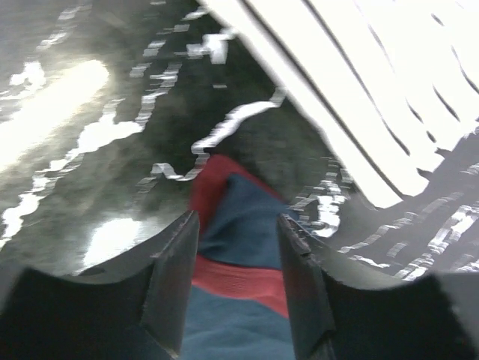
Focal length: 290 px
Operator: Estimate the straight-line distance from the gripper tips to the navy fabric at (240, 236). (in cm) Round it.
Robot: Looks like 3cm.
